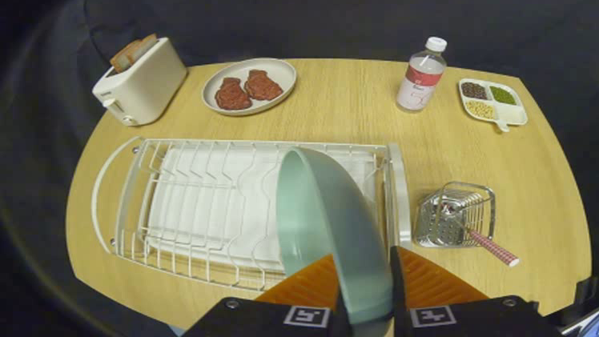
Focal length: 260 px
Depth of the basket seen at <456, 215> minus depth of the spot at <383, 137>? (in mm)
-105
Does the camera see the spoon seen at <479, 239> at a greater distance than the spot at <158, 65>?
No
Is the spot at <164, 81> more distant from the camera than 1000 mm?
No
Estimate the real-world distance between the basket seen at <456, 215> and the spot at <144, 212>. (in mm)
506
